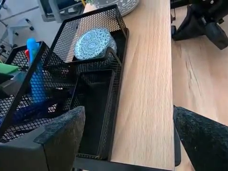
**Question:** In this picture, the organizer at pixel x=95, y=107 is left of the gripper or right?
**Answer:** Left

**Question:** In image terms, is the round blue-grey disc at pixel x=95, y=43 left of the end effector? Yes or no?
**Answer:** Yes

**Question:** How much more forward travel do the fingers need to be level with the organizer at pixel x=95, y=107?
**Answer:** 8.5 cm

**Question:** gripper pushed 6.1 cm where it points... still short of the round blue-grey disc at pixel x=95, y=43? Yes or no?
**Answer:** Yes

